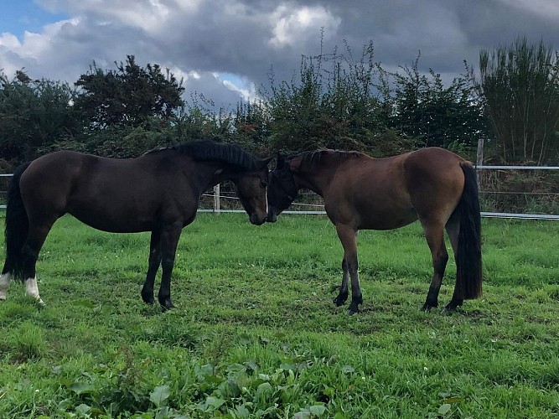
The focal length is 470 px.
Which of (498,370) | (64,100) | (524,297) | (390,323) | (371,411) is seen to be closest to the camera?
(371,411)

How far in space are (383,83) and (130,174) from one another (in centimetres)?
1016

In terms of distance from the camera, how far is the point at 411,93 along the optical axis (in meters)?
13.9

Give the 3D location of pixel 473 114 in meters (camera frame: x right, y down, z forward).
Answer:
(5.66, -2.77, 13.59)

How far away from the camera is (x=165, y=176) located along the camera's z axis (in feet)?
16.7

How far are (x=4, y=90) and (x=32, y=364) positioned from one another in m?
19.1

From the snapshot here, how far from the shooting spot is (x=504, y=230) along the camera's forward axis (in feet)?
30.6

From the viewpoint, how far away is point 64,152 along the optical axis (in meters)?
4.97

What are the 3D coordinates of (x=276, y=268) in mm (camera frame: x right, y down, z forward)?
(-37, 859, 6785)

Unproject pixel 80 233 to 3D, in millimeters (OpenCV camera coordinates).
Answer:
(-4051, 487, 9516)

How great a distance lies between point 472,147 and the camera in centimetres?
1252

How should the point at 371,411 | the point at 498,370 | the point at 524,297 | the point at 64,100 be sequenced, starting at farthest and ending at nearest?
the point at 64,100, the point at 524,297, the point at 498,370, the point at 371,411

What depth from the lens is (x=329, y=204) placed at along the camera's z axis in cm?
532

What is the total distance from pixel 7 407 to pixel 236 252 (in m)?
5.21

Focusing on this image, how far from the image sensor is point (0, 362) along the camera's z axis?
3.16m

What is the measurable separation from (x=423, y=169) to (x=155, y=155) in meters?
2.93

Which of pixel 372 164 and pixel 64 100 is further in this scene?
pixel 64 100

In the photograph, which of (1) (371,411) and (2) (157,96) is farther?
(2) (157,96)

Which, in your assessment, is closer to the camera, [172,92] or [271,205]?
[271,205]

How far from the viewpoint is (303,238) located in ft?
28.6

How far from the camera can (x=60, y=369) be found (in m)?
2.91

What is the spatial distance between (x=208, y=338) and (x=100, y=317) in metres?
1.32

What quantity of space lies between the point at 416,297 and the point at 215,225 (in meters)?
5.94
